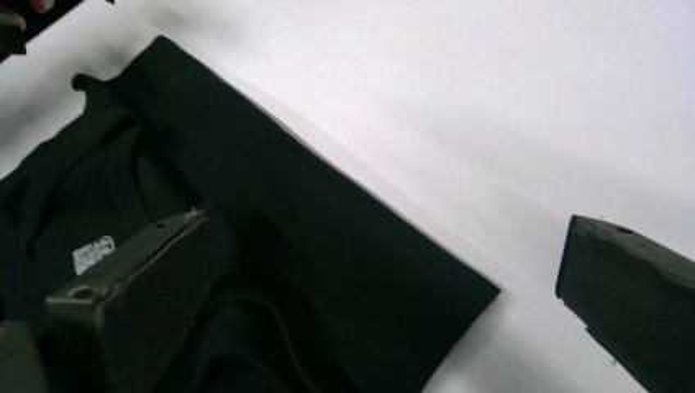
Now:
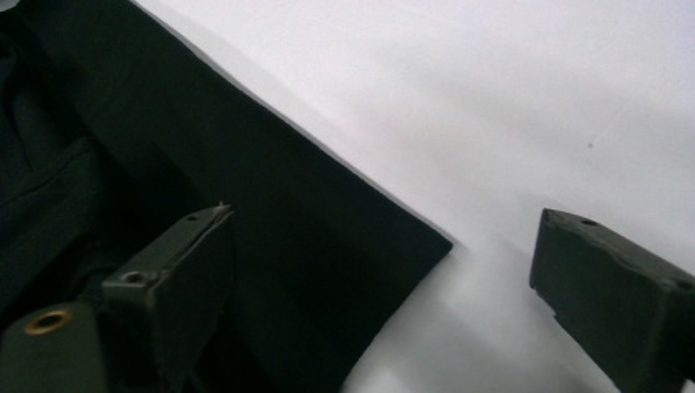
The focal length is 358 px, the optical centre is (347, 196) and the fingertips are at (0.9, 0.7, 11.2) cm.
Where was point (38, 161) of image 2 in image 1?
[158, 211]
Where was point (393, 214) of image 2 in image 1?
[451, 264]
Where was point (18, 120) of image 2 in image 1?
[141, 177]
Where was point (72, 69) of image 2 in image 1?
[172, 132]
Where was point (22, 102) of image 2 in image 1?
[144, 163]
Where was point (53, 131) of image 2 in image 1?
[170, 187]
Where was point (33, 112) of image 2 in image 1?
[152, 171]
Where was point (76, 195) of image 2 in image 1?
[216, 243]
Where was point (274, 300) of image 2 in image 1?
[360, 329]
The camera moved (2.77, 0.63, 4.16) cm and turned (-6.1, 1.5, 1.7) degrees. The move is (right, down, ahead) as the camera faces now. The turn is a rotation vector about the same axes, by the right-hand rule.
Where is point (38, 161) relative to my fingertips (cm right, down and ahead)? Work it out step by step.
Match in image 1: (158, 211)
Lens distortion: small
With the camera's turn undone = (158, 211) rotated by (6.1, -1.5, -1.7) degrees = (146, 179)
Parallax in x = 146 - 38 = 108 px
Pixels from centre = 146 - 347 = -201 px
Depth = (focal length × move right - pixels from centre × move ahead) / parallax = (358 × 2.77 - (-201) × 4.16) / 108 = (991.66 - (-836.16)) / 108 = 1827.82 / 108 = 16.9 cm
Right of the camera ≈ -14.8 cm
Down from the camera ≈ -1.7 cm
Offset = (right, down, depth) - fingertips = (-14.8, -1.7, 16.9) - (0.9, 0.7, 11.2) = (-15.7, -2.4, 5.7) cm
Between the fingers? no
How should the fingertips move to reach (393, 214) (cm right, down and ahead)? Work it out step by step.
Match in image 1: (451, 264)
Lens distortion: small
With the camera's turn undone = (451, 264) rotated by (6.1, -1.5, -1.7) degrees = (441, 222)
Parallax in x = 441 - 393 = 48 px
Pixels from centre = 441 - 347 = 94 px
Depth = (focal length × move right - pixels from centre × move ahead) / parallax = (358 × 2.77 - 94 × 4.16) / 48 = (991.66 - 391.04) / 48 = 600.62 / 48 = 12.5 cm
Right of the camera = (x - centre x) × depth / focal length = (393 - 347) × 12.5 / 358 = 1.6 cm
Down from the camera = (y - centre y) × depth / focal length = (214 - 196) × 12.5 / 358 = 0.6 cm
Offset = (right, down, depth) - fingertips = (1.6, 0.6, 12.5) - (0.9, 0.7, 11.2) = (0.7, -0.1, 1.3) cm
Between the fingers? maybe
